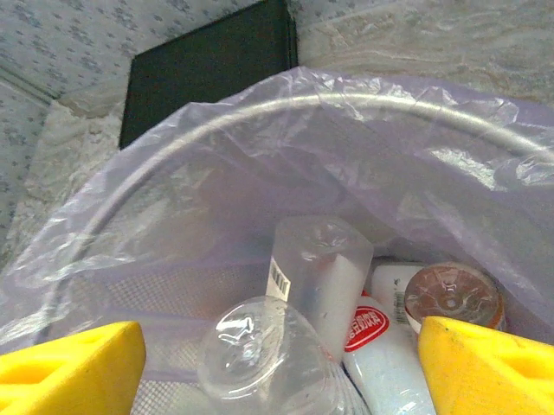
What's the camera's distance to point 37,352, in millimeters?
72mm or so.
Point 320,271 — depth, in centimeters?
Approximately 22.2cm.
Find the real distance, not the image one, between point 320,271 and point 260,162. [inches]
Somewhere around 3.6in.
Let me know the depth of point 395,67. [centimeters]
Close to 44.8cm.
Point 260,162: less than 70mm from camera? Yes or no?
No.
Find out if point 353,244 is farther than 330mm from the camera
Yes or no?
No.
